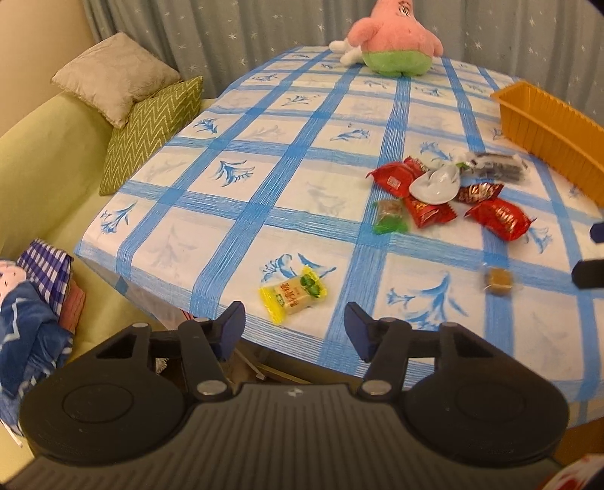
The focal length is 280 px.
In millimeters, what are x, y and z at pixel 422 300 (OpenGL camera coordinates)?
(97, -47, -195)

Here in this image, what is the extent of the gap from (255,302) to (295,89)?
1.406 ft

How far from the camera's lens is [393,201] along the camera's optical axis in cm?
24.5

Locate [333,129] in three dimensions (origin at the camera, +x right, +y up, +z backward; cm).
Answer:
(5.3, 15.2, -36.9)

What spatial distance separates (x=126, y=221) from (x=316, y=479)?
338 millimetres

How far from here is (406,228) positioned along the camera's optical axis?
236mm

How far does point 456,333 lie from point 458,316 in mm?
124

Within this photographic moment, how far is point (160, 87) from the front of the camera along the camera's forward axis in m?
0.951

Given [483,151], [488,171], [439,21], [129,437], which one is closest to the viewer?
[129,437]

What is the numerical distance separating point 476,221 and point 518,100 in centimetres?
34.7

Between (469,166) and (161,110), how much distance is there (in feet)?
2.977

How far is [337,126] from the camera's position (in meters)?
0.373

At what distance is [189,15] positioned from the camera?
0.811 metres

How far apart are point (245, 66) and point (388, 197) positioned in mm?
943

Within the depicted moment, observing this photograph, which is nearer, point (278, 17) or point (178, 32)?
point (278, 17)

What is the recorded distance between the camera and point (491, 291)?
7.33 inches

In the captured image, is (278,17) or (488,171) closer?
(488,171)

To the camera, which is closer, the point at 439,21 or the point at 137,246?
the point at 137,246

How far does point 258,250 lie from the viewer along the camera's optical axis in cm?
24.6

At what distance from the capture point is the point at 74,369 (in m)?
0.054

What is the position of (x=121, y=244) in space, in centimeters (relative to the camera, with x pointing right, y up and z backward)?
(-19.3, -0.6, -27.1)

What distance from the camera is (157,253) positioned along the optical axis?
0.846ft

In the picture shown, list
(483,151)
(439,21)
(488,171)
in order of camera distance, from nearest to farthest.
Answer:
(488,171) < (483,151) < (439,21)
